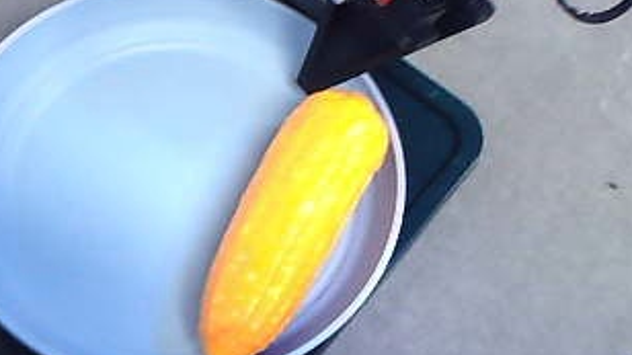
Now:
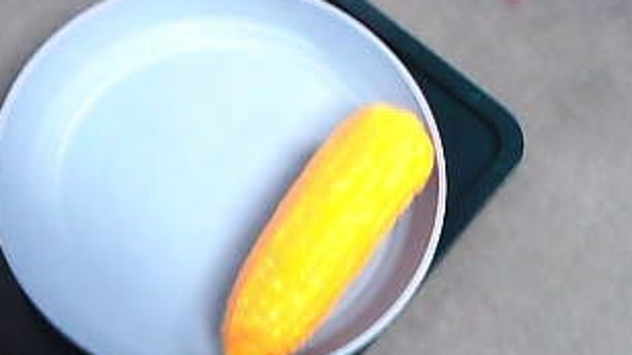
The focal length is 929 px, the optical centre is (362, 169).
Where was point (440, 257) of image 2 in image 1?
[402, 248]
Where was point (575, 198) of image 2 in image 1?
[536, 187]
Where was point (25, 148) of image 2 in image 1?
out of view
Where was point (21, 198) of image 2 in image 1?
out of view
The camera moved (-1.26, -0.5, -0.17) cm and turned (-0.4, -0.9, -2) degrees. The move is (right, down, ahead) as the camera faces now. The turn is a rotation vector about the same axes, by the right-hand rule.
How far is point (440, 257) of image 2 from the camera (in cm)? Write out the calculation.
In image 1: (402, 248)
Lens distortion: small
Corrected for the turn = (402, 248) rotated by (0.4, 0.9, 2) degrees = (414, 243)
Parallax in x = 414 - 440 = -26 px
Pixels from centre = 414 - 362 = 52 px
Depth = (focal length × move right - pixels from centre × move ahead) / parallax = (929 × (-1.26) - 52 × (-0.17)) / (-26) = (-1170.54 - (-8.84)) / (-26) = -1161.7 / (-26) = 44.7 cm
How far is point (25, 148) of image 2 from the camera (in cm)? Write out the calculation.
In image 1: out of view, so can't triangulate
Depth by eye ≈ 42.8 cm
